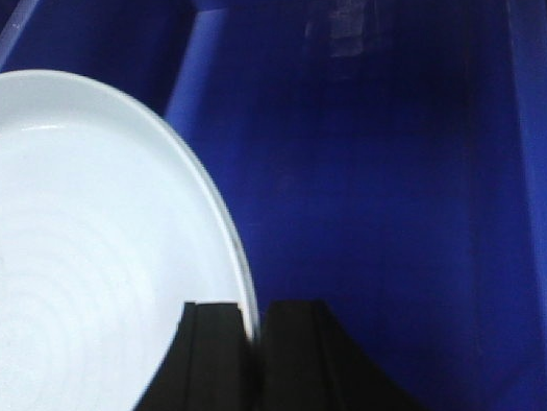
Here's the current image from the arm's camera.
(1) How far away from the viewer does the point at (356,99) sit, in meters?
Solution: 0.477 meters
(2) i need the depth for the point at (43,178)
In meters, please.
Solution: 0.156 meters
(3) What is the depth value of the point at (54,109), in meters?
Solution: 0.150 meters
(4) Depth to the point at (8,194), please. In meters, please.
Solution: 0.160 meters
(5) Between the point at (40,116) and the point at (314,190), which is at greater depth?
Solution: the point at (314,190)
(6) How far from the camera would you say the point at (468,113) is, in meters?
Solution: 0.435 meters
